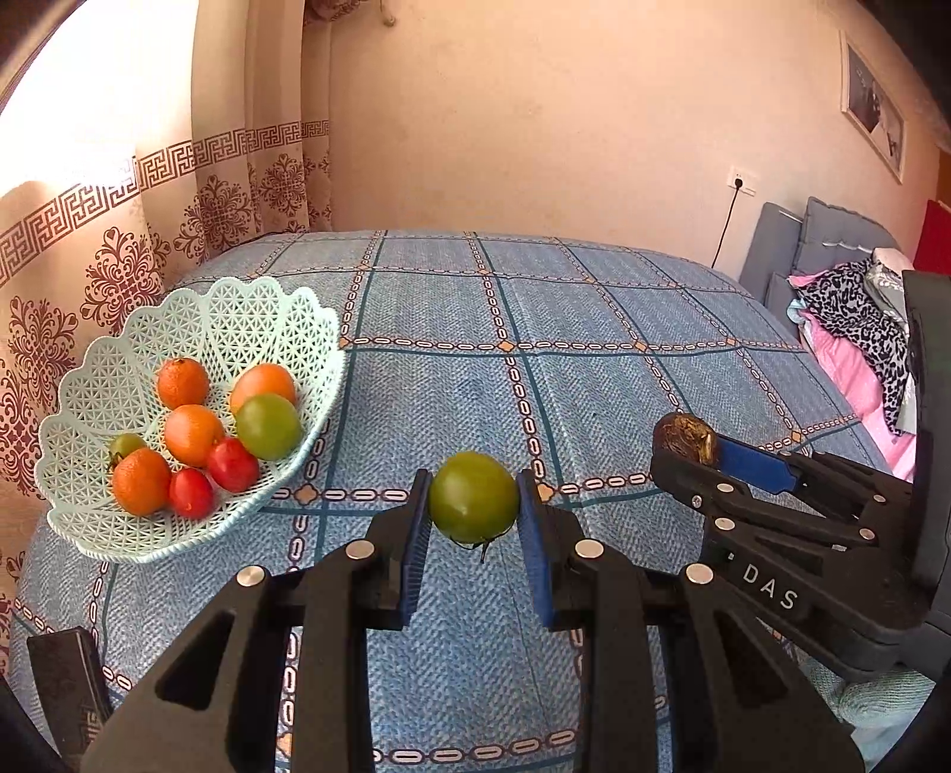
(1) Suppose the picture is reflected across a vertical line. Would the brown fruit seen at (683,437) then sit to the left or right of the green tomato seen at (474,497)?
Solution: Left.
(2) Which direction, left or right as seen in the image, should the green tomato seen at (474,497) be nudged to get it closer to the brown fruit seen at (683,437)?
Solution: Right.
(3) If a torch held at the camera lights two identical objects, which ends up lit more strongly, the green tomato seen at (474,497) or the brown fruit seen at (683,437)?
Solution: The green tomato.
